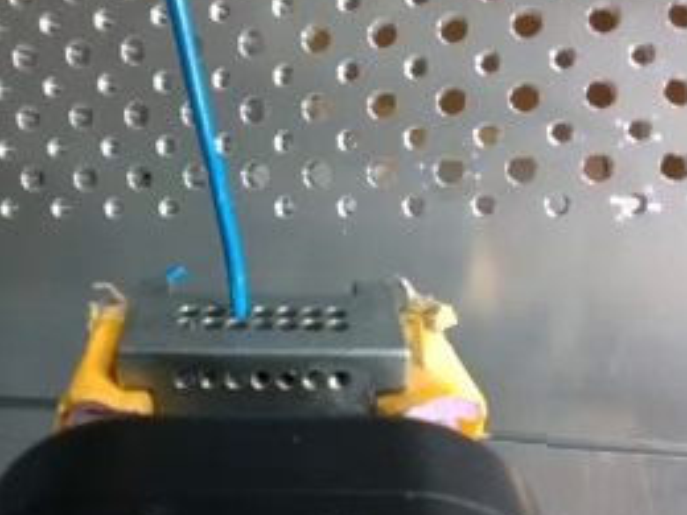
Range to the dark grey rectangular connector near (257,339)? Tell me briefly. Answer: Roughly 133 millimeters from the viewpoint.
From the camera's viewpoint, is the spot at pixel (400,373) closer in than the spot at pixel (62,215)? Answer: Yes.
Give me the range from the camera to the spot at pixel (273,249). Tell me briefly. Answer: The camera is 271 millimeters from the spot at pixel (273,249).
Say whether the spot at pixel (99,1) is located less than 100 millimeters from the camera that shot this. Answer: No.
